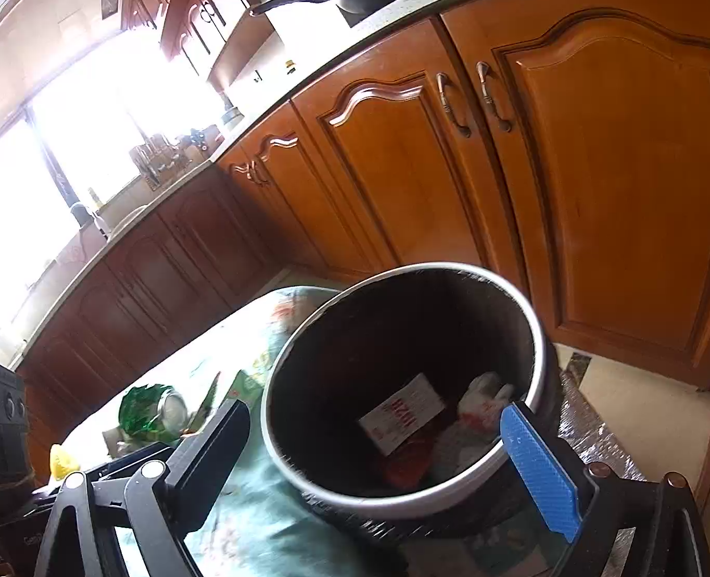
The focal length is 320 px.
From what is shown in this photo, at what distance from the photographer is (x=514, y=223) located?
0.475 metres

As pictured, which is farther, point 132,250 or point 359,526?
point 132,250

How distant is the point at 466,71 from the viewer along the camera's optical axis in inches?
13.62

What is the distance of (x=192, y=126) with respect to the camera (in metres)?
1.487

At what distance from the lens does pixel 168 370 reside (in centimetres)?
41.6

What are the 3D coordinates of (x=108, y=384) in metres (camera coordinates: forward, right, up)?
(1.188, -1.233, -0.440)

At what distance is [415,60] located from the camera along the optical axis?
376 millimetres

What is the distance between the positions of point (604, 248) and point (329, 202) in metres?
0.674

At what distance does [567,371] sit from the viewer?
527mm

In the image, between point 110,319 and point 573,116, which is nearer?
point 573,116

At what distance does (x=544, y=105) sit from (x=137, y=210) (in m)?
1.724

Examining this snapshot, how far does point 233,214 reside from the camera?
1.399 meters

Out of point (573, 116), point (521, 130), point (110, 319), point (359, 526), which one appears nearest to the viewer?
point (359, 526)

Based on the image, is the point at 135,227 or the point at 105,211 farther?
the point at 105,211

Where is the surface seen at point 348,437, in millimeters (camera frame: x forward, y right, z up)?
(257, -7, -129)

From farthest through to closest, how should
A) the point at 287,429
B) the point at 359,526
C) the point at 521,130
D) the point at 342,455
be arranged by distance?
the point at 521,130 > the point at 342,455 > the point at 287,429 > the point at 359,526

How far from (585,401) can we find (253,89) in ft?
6.638

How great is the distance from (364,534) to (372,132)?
597 millimetres

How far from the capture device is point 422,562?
15.8cm

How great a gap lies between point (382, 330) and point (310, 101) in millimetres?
554

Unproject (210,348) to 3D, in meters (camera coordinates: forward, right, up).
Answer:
(0.398, -0.196, -0.078)

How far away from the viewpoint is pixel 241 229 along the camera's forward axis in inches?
56.39

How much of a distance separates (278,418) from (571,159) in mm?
440
